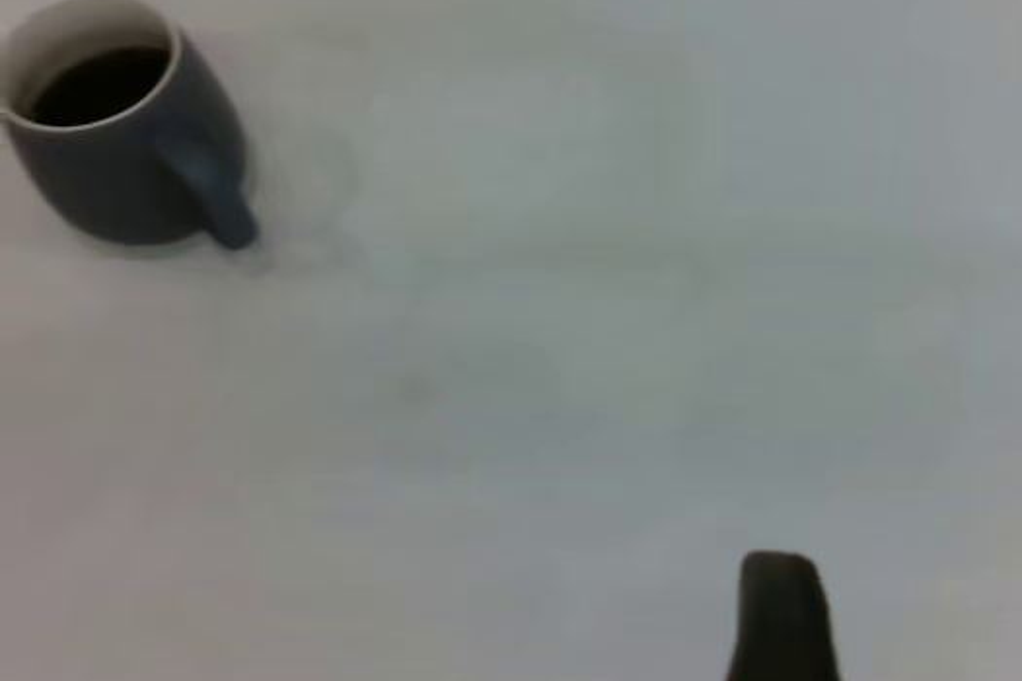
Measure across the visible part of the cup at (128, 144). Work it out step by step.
Actual size ~ 11.1 cm
Edges: (128, 0), (128, 244)
Size in pixels = 244 - 0 = 244 px
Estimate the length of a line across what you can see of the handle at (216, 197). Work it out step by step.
Actual size ~ 6.1 cm
Edges: (176, 137), (247, 244)
Size in pixels = sqrt((247 - 176)**2 + (244 - 137)**2) = 128 px
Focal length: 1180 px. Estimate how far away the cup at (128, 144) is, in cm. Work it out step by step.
Distance from the camera = focal length * actual size / size in pixels = 1180 * 11.1 / 244 = 53.7 cm
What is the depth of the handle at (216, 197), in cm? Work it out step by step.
Distance from the camera = focal length * actual size / size in pixels = 1180 * 6.1 / 128 = 56.2 cm
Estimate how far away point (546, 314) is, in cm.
54.7
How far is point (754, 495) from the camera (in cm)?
50.3
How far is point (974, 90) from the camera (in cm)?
61.9
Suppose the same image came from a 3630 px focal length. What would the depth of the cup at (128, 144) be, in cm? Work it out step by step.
Distance from the camera = focal length * actual size / size in pixels = 3630 * 11.1 / 244 = 165.1 cm
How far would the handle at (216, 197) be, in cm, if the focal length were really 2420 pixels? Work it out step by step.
Distance from the camera = focal length * actual size / size in pixels = 2420 * 6.1 / 128 = 115.3 cm
